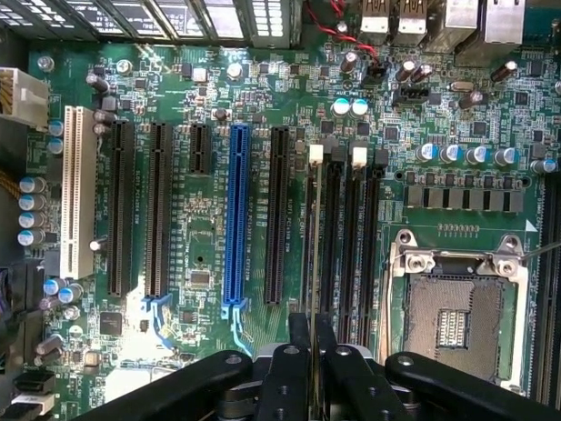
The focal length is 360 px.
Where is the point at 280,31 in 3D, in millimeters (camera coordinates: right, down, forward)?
(0, -84, 169)

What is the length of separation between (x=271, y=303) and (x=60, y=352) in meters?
0.119

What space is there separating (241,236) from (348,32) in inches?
4.59

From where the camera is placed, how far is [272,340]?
0.191 meters

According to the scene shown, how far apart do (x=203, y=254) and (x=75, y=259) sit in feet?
0.206

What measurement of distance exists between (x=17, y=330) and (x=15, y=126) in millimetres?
106

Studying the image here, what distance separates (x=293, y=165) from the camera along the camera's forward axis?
18.8 centimetres

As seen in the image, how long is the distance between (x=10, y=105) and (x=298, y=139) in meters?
0.137

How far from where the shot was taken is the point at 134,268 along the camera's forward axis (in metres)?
0.191

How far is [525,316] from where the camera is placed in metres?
0.186

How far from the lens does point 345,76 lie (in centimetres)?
18.7

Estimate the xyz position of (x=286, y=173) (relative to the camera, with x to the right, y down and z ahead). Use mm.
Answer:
(3, -19, 185)

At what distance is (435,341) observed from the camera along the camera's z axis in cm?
18.6

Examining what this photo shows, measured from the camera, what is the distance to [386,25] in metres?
0.170

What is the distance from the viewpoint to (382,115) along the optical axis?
187 mm

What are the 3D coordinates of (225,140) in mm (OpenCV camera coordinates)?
(-29, -37, 189)

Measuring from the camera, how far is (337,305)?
0.187 metres

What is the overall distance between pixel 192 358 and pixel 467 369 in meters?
0.147
